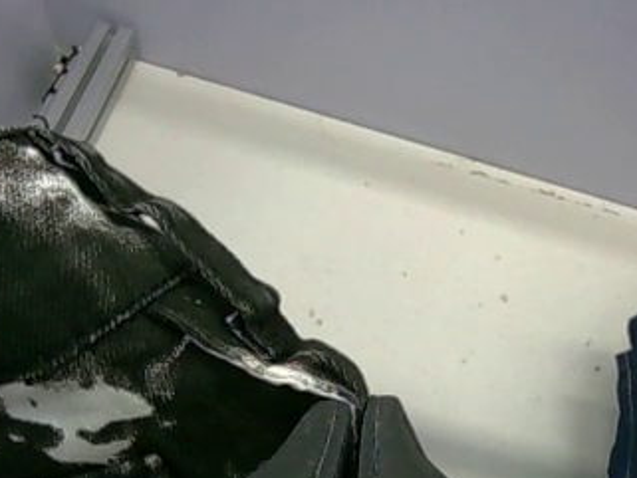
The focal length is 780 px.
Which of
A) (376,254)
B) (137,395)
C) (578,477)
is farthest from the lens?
(376,254)

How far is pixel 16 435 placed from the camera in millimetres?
147

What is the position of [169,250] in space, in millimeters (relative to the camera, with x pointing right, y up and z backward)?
(-28, -3, -151)

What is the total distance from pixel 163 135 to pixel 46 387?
2.255ft

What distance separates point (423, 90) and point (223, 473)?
2.250 feet

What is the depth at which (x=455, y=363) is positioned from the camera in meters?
0.692

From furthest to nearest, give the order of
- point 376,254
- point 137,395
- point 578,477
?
point 376,254 > point 578,477 > point 137,395

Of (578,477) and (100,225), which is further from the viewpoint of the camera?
(578,477)

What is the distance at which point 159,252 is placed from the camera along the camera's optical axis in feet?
0.494

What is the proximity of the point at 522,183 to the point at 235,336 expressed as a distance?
28.72 inches

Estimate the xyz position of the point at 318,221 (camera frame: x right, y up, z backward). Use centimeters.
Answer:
(0.1, 1.6, -77.3)

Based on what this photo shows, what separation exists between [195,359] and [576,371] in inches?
24.51

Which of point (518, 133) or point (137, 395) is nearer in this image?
point (137, 395)

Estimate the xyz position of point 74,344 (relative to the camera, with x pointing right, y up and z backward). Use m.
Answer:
(-0.044, -0.019, -0.142)

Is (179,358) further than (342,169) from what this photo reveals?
No

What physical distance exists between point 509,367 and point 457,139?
0.863 ft

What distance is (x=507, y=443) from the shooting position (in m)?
0.650

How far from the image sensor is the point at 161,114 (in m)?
0.827

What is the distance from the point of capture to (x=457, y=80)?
772 millimetres

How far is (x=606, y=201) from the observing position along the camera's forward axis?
0.833 meters

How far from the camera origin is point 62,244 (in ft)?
0.471

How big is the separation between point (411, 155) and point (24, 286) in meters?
0.723

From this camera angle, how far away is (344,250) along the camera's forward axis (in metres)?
0.755
